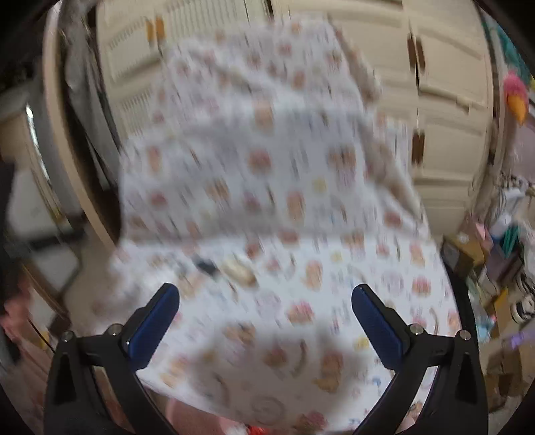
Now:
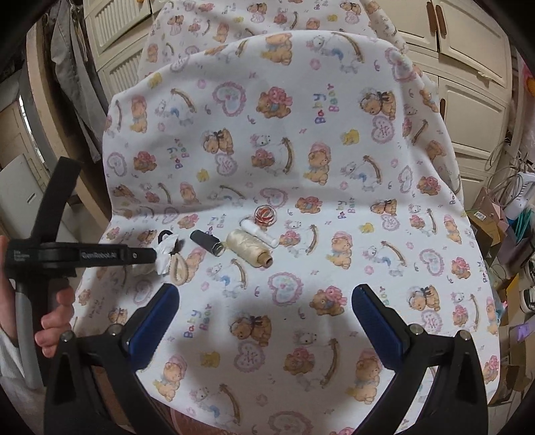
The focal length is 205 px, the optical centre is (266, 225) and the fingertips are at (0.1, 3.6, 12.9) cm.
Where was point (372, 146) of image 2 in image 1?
[338, 192]
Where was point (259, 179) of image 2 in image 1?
[249, 218]
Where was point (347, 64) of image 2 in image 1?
[316, 130]
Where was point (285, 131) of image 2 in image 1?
[267, 180]
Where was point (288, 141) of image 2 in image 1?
[270, 188]
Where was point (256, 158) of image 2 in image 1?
[246, 201]
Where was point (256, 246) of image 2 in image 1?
[245, 271]
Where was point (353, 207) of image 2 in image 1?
[326, 240]
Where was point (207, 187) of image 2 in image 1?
[207, 223]
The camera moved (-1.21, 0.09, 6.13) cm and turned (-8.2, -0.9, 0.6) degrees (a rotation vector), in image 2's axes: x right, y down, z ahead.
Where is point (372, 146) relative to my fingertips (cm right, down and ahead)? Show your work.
Match in image 1: (338, 192)
Lens distortion: too large to triangulate
Estimated depth ~ 17.5 cm
Right of the camera ~ 10.7 cm
Down from the camera ~ -7.9 cm
Offset = (right, down, depth) - fingertips = (10.7, -7.9, 17.5) - (0.1, 3.6, 12.9) = (10.6, -11.5, 4.6) cm
Between the fingers? no
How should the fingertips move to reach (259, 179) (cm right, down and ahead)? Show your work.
Match in image 1: (249, 218)
Lens distortion: small
Corrected for the turn = (249, 218) rotated by (8.2, 0.9, -0.6) degrees = (252, 188)
Parallax in y = 188 - 179 = 9 px, too small to triangulate
Estimated depth ~ 22.9 cm
Right of the camera = (x - centre x) * depth / focal length = (259 - 266) * 22.9 / 205 = -0.8 cm
Down from the camera = (y - centre y) * depth / focal length = (179 - 225) * 22.9 / 205 = -5.1 cm
Offset = (right, down, depth) - fingertips = (-0.8, -5.1, 22.9) - (0.1, 3.6, 12.9) = (-0.9, -8.7, 10.0) cm
Between the fingers? no
